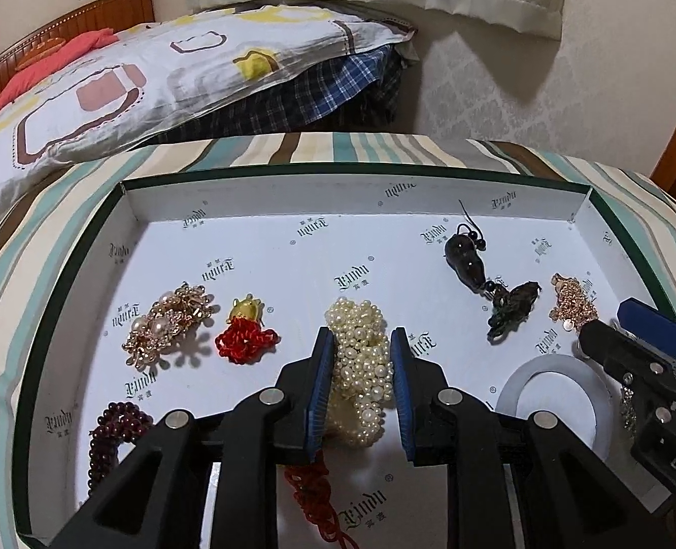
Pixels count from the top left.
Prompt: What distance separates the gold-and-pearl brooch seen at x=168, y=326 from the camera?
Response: Approx. 12.9 cm.

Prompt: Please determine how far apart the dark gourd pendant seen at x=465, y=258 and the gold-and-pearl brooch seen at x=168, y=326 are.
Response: Approx. 15.1 cm.

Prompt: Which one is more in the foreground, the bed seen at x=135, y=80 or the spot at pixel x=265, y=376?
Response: The spot at pixel x=265, y=376.

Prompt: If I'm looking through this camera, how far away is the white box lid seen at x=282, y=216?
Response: Approx. 18.6 cm.

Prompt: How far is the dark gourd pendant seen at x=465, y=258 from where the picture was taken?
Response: Approx. 15.3 cm.

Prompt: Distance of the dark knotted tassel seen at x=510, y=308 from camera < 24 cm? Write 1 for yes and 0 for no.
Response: 1

